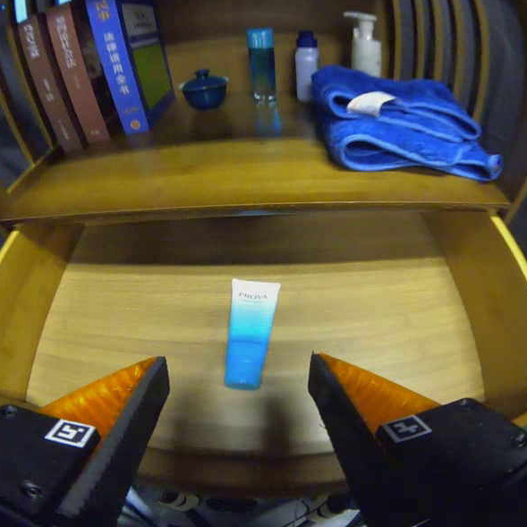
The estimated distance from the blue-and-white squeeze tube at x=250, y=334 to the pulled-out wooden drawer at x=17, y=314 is 25 cm.
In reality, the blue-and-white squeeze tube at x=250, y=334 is 4 cm wide.
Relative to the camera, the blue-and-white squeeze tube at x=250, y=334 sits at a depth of 25 cm.
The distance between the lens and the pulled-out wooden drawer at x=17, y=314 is 24 cm.
